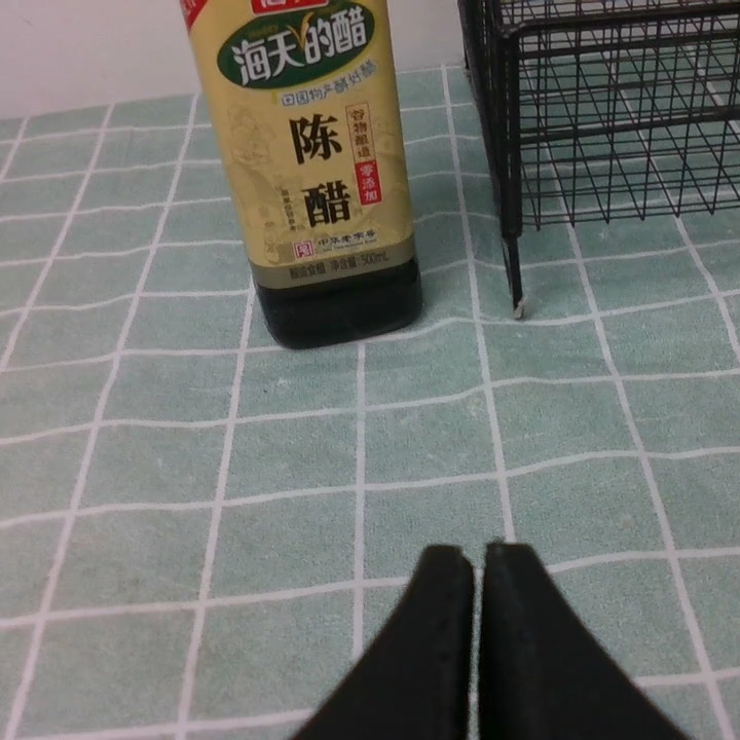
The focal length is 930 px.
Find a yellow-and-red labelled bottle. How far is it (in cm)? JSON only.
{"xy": [294, 54], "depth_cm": 28.9}
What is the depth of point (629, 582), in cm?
27.8
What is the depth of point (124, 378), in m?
0.36
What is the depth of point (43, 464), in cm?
33.2
